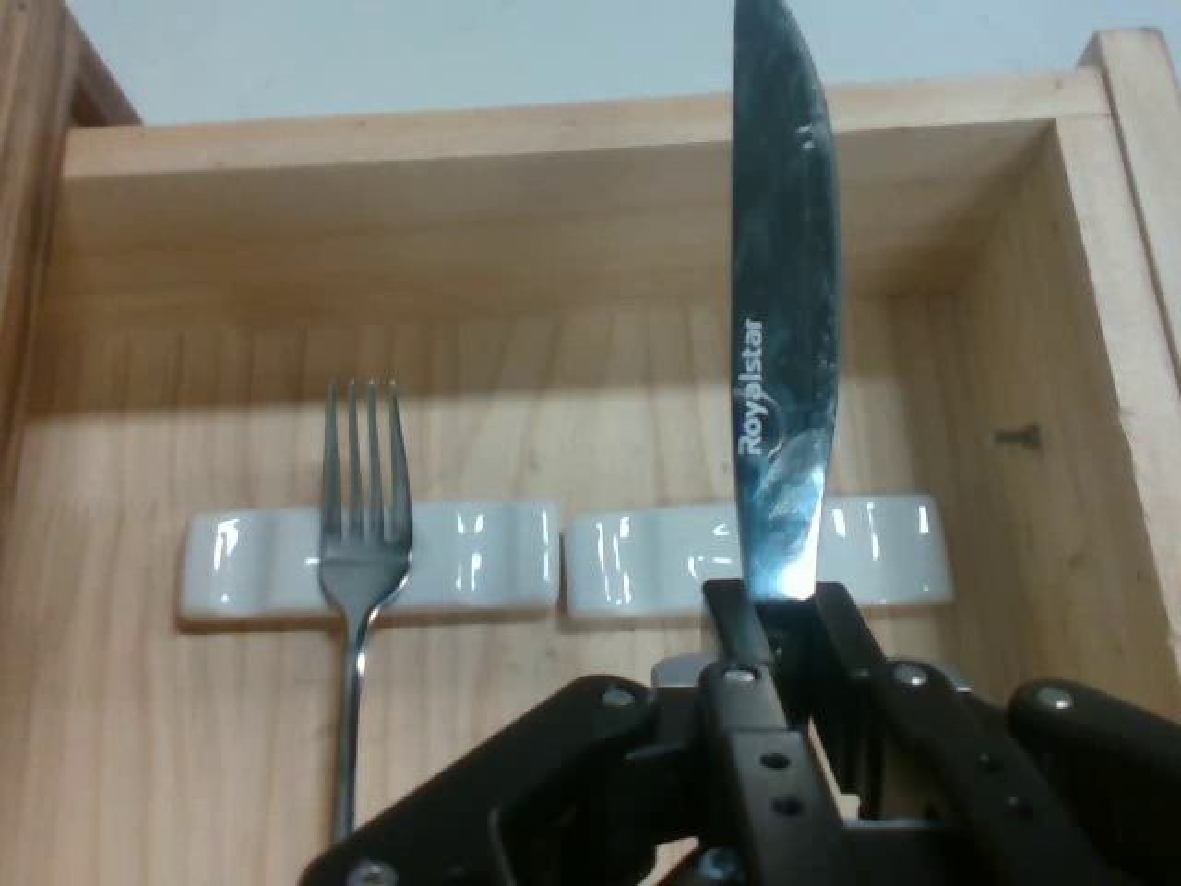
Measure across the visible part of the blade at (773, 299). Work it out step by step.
Physical span ≈ 1.7 cm
Endpoints: (731, 299), (838, 299)
Span in the image = 838 - 731 = 107 px
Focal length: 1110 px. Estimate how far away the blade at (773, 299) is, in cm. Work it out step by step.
Depth = focal length × physical span / span in the image = 1110 × 1.7 / 107 = 17.6 cm
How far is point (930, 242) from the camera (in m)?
0.350
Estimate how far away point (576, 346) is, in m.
0.380
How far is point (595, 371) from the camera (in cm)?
37.6
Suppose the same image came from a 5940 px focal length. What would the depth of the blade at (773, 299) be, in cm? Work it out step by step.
Depth = focal length × physical span / span in the image = 5940 × 1.7 / 107 = 94.4 cm
